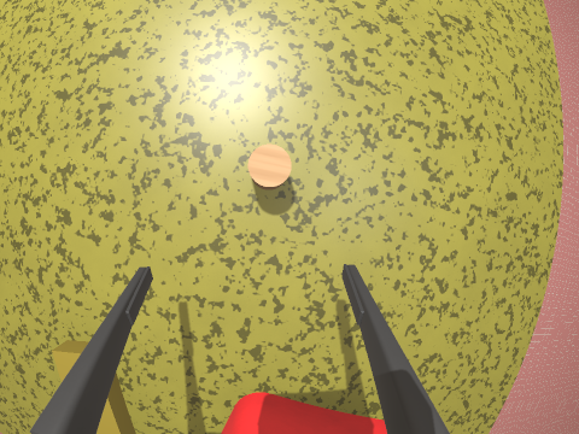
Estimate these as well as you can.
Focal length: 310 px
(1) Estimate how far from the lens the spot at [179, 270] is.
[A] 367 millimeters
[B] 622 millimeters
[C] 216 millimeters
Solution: [C]
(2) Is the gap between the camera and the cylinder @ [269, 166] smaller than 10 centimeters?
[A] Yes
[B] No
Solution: [B]
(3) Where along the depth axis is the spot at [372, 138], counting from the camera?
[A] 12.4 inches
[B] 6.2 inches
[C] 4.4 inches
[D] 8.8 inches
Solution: [D]
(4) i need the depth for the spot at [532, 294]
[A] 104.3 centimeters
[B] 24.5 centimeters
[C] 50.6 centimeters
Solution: [B]
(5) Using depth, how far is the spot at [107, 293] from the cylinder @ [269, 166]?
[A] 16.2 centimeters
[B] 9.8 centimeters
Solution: [A]
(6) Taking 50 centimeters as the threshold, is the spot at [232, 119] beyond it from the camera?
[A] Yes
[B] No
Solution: [B]
